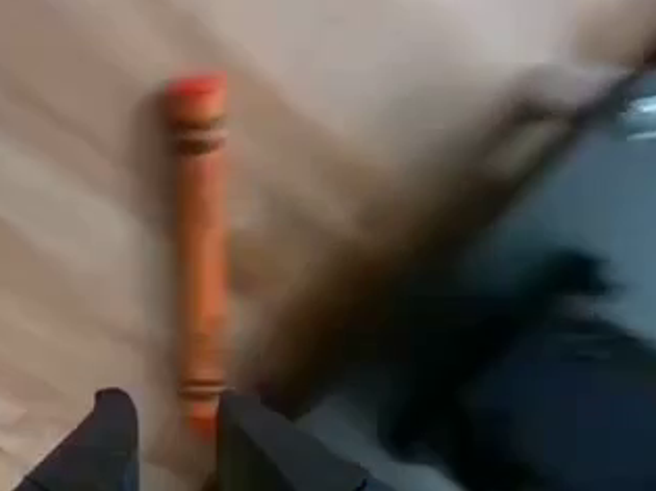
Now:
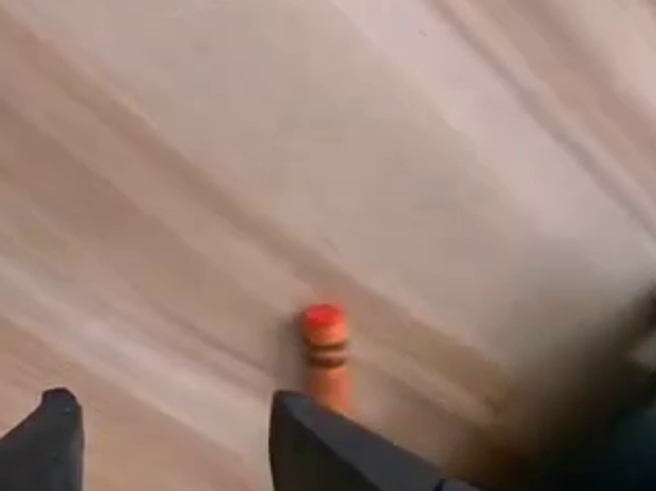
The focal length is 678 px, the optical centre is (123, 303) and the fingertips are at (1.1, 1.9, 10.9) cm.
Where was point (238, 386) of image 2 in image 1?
[91, 184]
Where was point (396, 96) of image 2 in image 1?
out of view
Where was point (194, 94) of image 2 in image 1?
out of view
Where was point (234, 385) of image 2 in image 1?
[86, 183]
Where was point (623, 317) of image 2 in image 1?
[489, 122]
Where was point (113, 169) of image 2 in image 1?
out of view
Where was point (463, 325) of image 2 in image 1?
[337, 116]
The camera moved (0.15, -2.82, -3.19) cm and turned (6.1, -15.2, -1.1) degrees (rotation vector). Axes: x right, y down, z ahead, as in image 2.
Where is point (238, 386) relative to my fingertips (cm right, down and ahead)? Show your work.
Same point in image 1: (91, 184)
Lens distortion: small
Corrected for the turn = (91, 184) rotated by (-6.1, 15.2, 1.1) degrees = (274, 257)
Disparity in y = 257 - 386 = -129 px
Pixels from centre = 257 - 303 = -46 px
Depth = (focal length × move down - pixels from centre × move ahead) / disparity = (678 × (-2.82) - (-46) × (-3.19)) / (-129) = (-1911.96 - 146.74) / (-129) = -2058.7 / (-129) = 16.0 cm
Right of the camera = (x - centre x) × depth / focal length = (238 - 123) × 16.0 / 678 = 2.7 cm
Down from the camera = (y - centre y) × depth / focal length = (386 - 303) × 16.0 / 678 = 2.0 cm
From the fingertips = (right, down, depth) - fingertips = (2.7, 2.0, 16.0) - (1.1, 1.9, 10.9) = (1.6, 0.1, 5.1) cm
Would closing now pinch that exact spot? no
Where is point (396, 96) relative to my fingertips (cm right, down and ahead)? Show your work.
Same point in image 1: out of view, so can't triangulate
Depth ≈ 13.5 cm
Right of the camera = (x - centre x) × depth / focal length = (396 - 123) × 13.5 / 678 = 5.4 cm
Down from the camera = (y - centre y) × depth / focal length = (96 - 303) × 13.5 / 678 = -4.1 cm
From the fingertips = (right, down, depth) - fingertips = (5.4, -4.1, 13.5) - (1.1, 1.9, 10.9) = (4.3, -6.0, 2.6) cm
Would closing now pinch that exact spot? no
